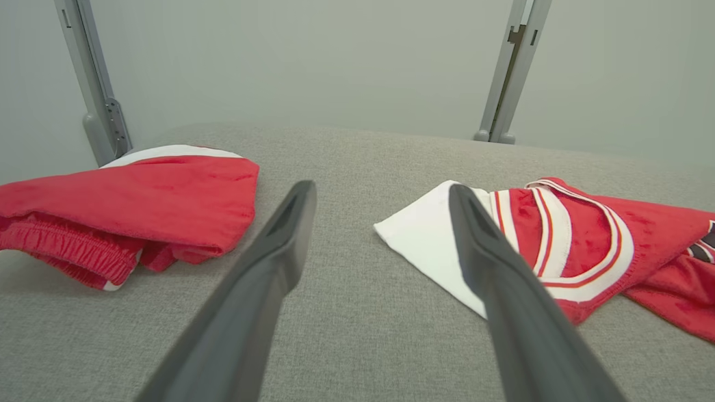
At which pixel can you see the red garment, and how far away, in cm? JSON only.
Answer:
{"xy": [111, 207], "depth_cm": 23.5}

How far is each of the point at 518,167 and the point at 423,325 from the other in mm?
285

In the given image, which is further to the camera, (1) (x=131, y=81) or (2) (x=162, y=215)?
(1) (x=131, y=81)

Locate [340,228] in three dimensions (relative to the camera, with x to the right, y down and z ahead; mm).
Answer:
(-15, 25, 308)

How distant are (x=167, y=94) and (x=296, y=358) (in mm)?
868

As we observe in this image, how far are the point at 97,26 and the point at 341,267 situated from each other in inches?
36.03

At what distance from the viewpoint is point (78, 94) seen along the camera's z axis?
718 millimetres

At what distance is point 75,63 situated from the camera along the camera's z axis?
2.273 ft

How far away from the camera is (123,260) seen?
238mm

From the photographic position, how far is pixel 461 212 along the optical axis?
93 mm

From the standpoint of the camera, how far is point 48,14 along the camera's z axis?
60.5 cm

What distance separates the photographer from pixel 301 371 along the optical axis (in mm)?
214

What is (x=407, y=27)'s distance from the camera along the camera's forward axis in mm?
733

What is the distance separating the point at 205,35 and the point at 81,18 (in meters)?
0.288

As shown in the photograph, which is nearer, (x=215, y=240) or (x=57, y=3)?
(x=215, y=240)

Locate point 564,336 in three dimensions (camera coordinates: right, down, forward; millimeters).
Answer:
(37, 24, 60)

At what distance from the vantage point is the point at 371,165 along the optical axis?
1.328 ft

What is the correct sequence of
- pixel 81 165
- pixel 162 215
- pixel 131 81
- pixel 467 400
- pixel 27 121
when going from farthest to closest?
pixel 131 81, pixel 81 165, pixel 27 121, pixel 162 215, pixel 467 400
